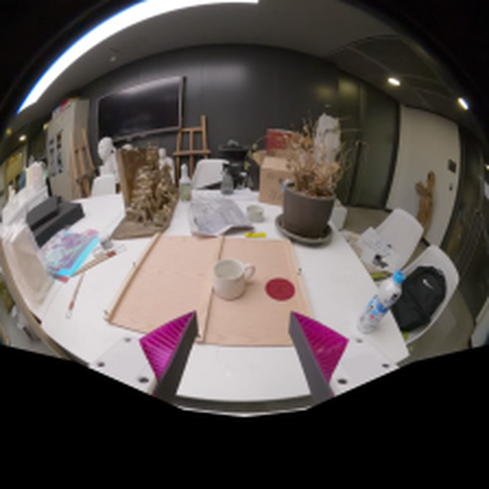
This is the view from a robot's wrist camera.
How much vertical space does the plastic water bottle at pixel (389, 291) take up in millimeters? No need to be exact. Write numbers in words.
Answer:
One hundred ninety-one millimetres
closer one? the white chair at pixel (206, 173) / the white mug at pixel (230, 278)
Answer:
The white mug
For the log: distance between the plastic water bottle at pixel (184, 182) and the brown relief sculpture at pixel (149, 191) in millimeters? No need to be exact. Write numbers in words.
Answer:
Three hundred millimetres
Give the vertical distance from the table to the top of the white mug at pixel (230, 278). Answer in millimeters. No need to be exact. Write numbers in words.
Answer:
Eighty-two millimetres
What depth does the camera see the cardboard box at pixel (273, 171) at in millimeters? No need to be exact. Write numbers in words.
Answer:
One thousand one millimetres
